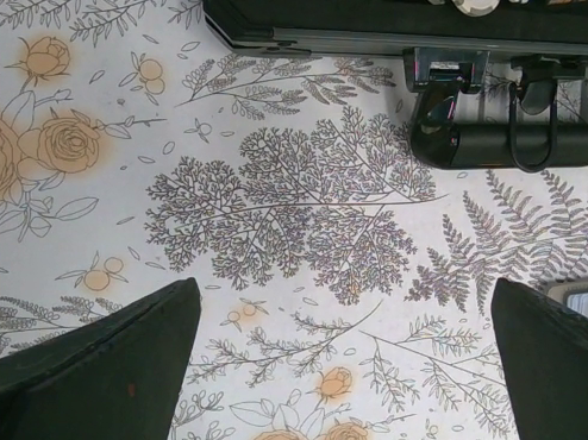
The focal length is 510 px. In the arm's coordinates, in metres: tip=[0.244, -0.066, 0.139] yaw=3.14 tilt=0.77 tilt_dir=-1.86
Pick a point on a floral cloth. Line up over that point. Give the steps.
Floral cloth: at (92, 158)
Where the gripper would land: (288, 231)
Error right in the image ≈ -0.093 m
Error up in the image ≈ 0.039 m
Image right, in the arm's axes = (cos(yaw), sin(yaw)) = (cos(3.14), sin(3.14)) = (-1.000, 0.002)
Image up, in the arm's axes = (-sin(yaw), cos(yaw)) = (-0.002, -1.000)
Move = error right × image right + error up × image up = -0.093 × (-1.000, 0.002) + 0.039 × (-0.002, -1.000) = (0.093, -0.039) m
New position = tip + move = (0.244, -0.066) + (0.093, -0.039) = (0.337, -0.105) m
Distance to move = √(0.093² + (-0.039)²) = 0.101 m
Lined up before moving (within 0.02 m)? 0.101 ≥ 0.02, so no
